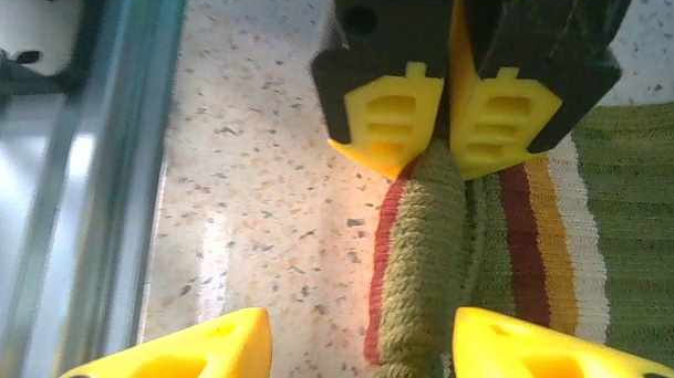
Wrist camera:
How far apart are the fingertips and the olive sock located at (426, 277) in mm?
22 mm.
